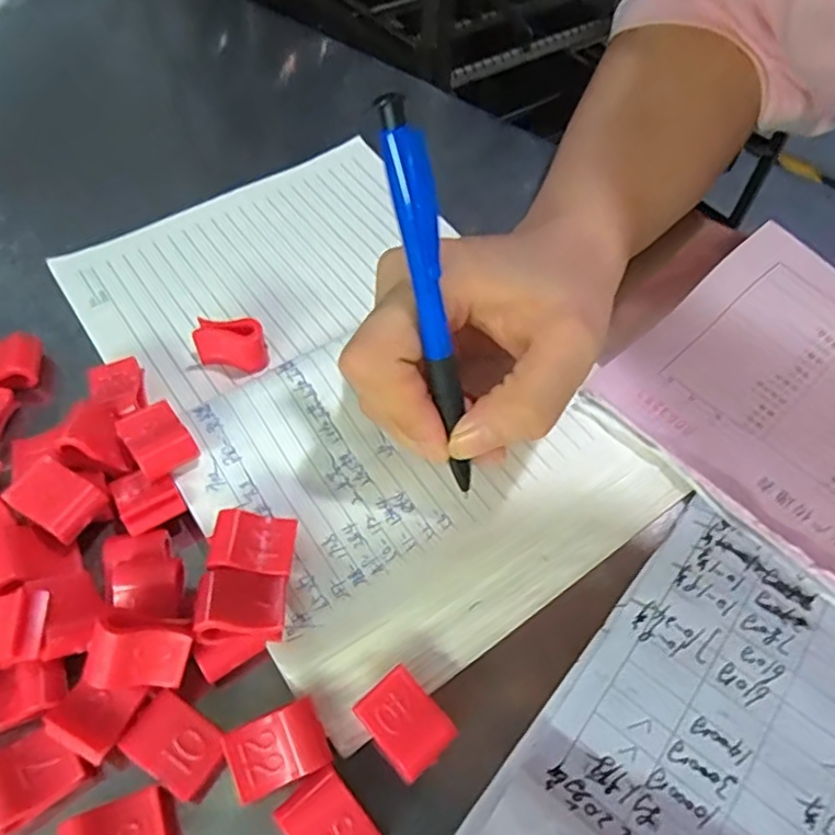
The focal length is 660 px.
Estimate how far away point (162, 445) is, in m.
0.230
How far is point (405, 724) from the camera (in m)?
0.198
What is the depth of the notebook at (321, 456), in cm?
28.0
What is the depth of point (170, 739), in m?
0.194
